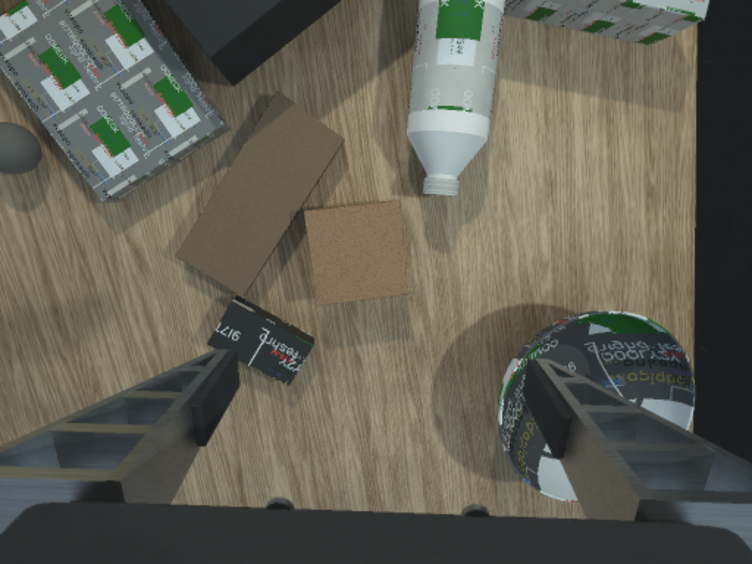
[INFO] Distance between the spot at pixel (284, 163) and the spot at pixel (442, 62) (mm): 148 mm
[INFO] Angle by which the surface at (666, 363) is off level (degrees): 64 deg
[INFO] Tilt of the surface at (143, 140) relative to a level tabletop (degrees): 0 deg
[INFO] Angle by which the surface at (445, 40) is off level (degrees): 29 deg
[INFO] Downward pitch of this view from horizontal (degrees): 78 deg
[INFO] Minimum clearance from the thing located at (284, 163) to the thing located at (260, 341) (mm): 7 mm
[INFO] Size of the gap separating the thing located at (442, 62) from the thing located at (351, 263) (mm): 22 mm
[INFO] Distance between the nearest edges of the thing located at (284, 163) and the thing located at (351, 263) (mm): 4 mm
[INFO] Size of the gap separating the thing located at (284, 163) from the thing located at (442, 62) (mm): 52 mm
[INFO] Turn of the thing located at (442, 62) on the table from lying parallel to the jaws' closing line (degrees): 86 deg
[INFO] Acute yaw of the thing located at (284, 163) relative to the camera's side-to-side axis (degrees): 56 deg
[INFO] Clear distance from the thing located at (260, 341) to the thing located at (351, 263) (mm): 37 mm
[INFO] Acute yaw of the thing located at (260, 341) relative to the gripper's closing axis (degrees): 30 deg
